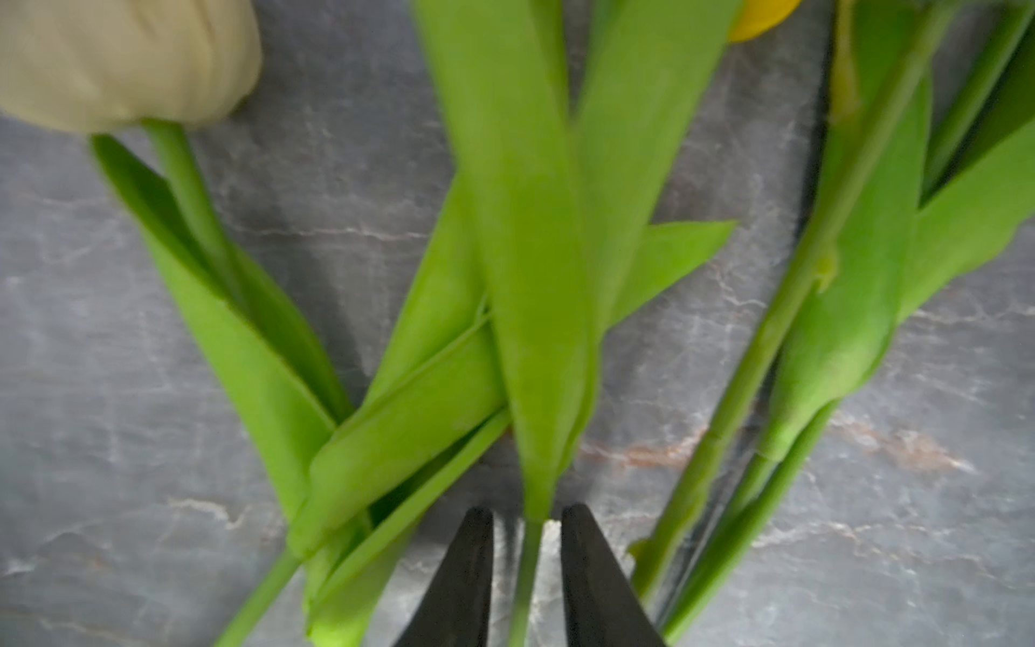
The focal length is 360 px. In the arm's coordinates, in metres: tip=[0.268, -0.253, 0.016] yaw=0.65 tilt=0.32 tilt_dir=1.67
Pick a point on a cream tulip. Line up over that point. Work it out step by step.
Cream tulip: at (122, 56)
Where the gripper would land: (522, 524)
Error right in the image ≈ -0.056 m
Error up in the image ≈ 0.090 m
Image right, in the arm's axes = (cos(yaw), sin(yaw)) = (cos(0.65), sin(0.65)) = (0.796, 0.605)
Image up, in the arm's axes = (-sin(yaw), cos(yaw)) = (-0.605, 0.796)
Move = error right · image right + error up · image up = -0.056 · (0.796, 0.605) + 0.090 · (-0.605, 0.796) = (-0.099, 0.038) m
New position = tip + move = (0.268, -0.253) + (-0.099, 0.038) = (0.169, -0.215) m
Length of the move = √((-0.099)² + 0.038²) = 0.106 m
Lined up already (within 0.02 m)? 0.106 ≥ 0.02, so no
